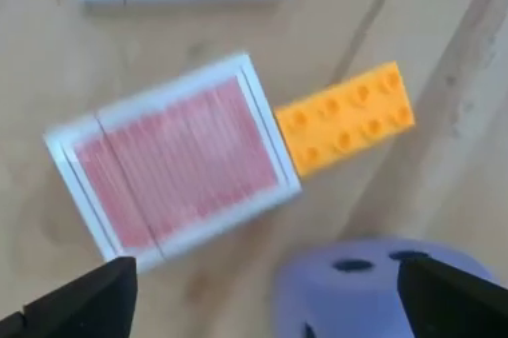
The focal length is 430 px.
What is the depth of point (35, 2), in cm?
17.9
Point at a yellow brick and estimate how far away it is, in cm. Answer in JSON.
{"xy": [333, 123], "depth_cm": 19.5}
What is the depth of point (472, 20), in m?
0.227
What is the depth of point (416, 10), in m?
0.218
